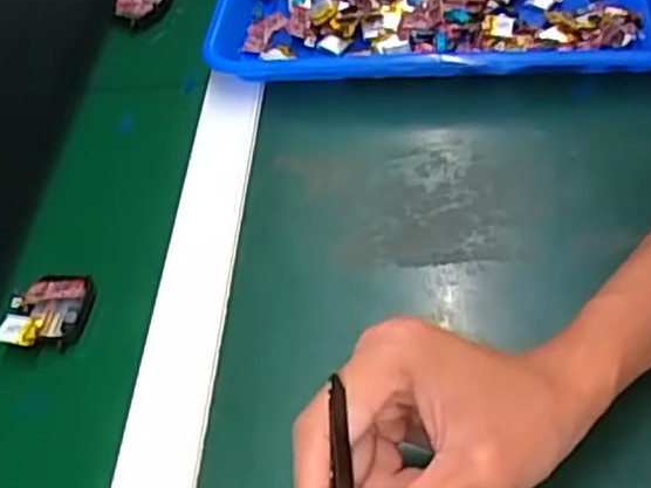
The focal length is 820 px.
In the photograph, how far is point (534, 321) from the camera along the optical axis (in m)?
0.430

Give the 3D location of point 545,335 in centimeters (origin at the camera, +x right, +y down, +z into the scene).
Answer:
(11.6, 4.8, 42.7)

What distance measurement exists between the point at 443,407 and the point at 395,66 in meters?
0.298

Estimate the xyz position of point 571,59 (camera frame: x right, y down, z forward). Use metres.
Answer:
(0.160, -0.120, 0.521)

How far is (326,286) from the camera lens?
459 mm

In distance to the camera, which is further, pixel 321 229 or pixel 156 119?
pixel 156 119

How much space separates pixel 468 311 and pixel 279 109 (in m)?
0.218

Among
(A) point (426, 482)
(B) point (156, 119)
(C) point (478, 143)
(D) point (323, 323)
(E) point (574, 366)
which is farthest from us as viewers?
(B) point (156, 119)

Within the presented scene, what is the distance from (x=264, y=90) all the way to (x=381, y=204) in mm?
140

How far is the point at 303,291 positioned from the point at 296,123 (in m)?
0.156

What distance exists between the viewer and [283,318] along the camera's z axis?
1.471 feet

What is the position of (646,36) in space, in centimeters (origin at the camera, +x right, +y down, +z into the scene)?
(21.8, -14.1, 54.0)

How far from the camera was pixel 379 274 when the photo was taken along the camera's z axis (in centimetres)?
46.1

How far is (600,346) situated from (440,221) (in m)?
0.157

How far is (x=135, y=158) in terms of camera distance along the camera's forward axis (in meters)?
0.557

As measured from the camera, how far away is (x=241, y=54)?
58.5cm

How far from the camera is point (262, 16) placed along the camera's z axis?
61.8 cm

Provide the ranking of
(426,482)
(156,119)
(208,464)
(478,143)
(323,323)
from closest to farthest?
1. (426,482)
2. (208,464)
3. (323,323)
4. (478,143)
5. (156,119)

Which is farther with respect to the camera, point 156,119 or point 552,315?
point 156,119

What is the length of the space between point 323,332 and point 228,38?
0.260m

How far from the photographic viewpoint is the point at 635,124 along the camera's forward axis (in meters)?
0.507

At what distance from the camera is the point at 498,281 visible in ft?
1.469

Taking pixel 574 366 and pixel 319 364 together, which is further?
pixel 319 364
